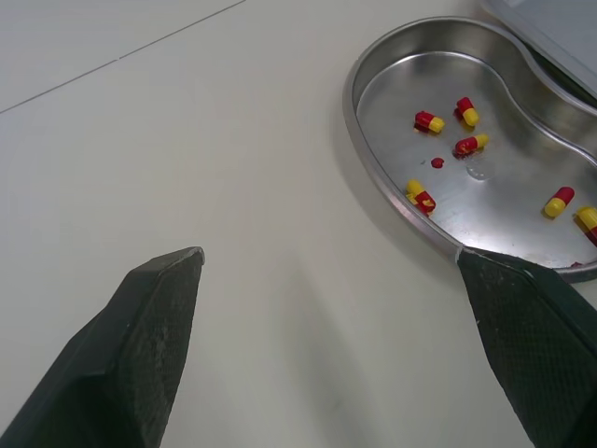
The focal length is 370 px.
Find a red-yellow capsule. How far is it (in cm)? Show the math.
Position in the image: (469, 145)
Edge pixels: (454, 152), (488, 138)
Size in the image = √((488 - 454)² + (152 - 138)²) = 37 px
Real size ≈ 2.0 cm
Distance = focal length × real size / size in the image = 370 × 2.0 / 37 = 20.0 cm
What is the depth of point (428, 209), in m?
0.192
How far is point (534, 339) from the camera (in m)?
0.070
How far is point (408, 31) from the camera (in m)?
0.227
